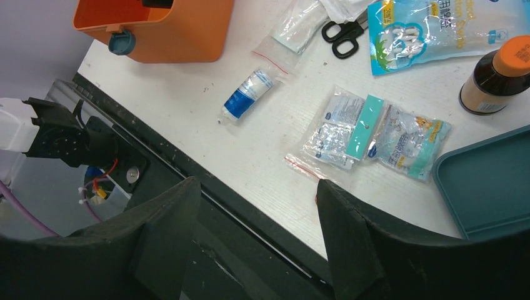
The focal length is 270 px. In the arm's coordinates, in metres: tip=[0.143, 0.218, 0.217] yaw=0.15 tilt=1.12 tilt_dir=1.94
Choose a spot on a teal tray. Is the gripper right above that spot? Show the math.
Teal tray: pixel (481, 194)
Going straight down, the gripper lands at: (330, 194)
Offset right in the image ≈ 0.156 m
Offset up in the image ≈ -0.002 m
Image right, in the arm's axes = (cos(yaw), sin(yaw)) = (cos(0.15), sin(0.15)) = (0.989, 0.149)
Image up, in the arm's axes = (-sin(yaw), cos(yaw)) = (-0.149, 0.989)
Move = offset right · image right + offset up · image up = 0.156 · (0.989, 0.149) + (-0.002) · (-0.149, 0.989) = (0.155, 0.021) m
Target = tip + move = (0.143, 0.218) + (0.155, 0.021) = (0.298, 0.239) m
Length of the move = √(0.155² + 0.021²) = 0.156 m
Lined up (within 0.02 m)? 0.156 ≥ 0.02, so no
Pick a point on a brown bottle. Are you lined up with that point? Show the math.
Brown bottle: pixel (497, 78)
Going straight down, the gripper lands at: (330, 194)
Offset right in the image ≈ 0.161 m
Offset up in the image ≈ 0.093 m
Image right, in the arm's axes = (cos(yaw), sin(yaw)) = (cos(0.15), sin(0.15)) = (0.989, 0.149)
Image up, in the arm's axes = (-sin(yaw), cos(yaw)) = (-0.149, 0.989)
Move = offset right · image right + offset up · image up = 0.161 · (0.989, 0.149) + 0.093 · (-0.149, 0.989) = (0.145, 0.116) m
Target = tip + move = (0.143, 0.218) + (0.145, 0.116) = (0.288, 0.334) m
Length of the move = √(0.145² + 0.116²) = 0.186 m
Lined up (within 0.02 m)? 0.186 ≥ 0.02, so no
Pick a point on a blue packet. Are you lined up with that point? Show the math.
Blue packet: pixel (425, 31)
Going straight down, the gripper lands at: (330, 194)
Offset right in the image ≈ 0.123 m
Offset up in the image ≈ 0.185 m
Image right, in the arm's axes = (cos(yaw), sin(yaw)) = (cos(0.15), sin(0.15)) = (0.989, 0.149)
Image up, in the arm's axes = (-sin(yaw), cos(yaw)) = (-0.149, 0.989)
Move = offset right · image right + offset up · image up = 0.123 · (0.989, 0.149) + 0.185 · (-0.149, 0.989) = (0.094, 0.201) m
Target = tip + move = (0.143, 0.218) + (0.094, 0.201) = (0.237, 0.419) m
Length of the move = √(0.094² + 0.201²) = 0.222 m
Lined up (within 0.02 m)? 0.222 ≥ 0.02, so no
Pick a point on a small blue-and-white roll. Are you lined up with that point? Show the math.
Small blue-and-white roll: pixel (247, 94)
Going straight down, the gripper lands at: (330, 194)
Offset right in the image ≈ -0.106 m
Offset up in the image ≈ 0.143 m
Image right, in the arm's axes = (cos(yaw), sin(yaw)) = (cos(0.15), sin(0.15)) = (0.989, 0.149)
Image up, in the arm's axes = (-sin(yaw), cos(yaw)) = (-0.149, 0.989)
Move = offset right · image right + offset up · image up = -0.106 · (0.989, 0.149) + 0.143 · (-0.149, 0.989) = (-0.126, 0.126) m
Target = tip + move = (0.143, 0.218) + (-0.126, 0.126) = (0.017, 0.344) m
Length of the move = √((-0.126)² + 0.126²) = 0.178 m
Lined up (within 0.02 m)? 0.178 ≥ 0.02, so no
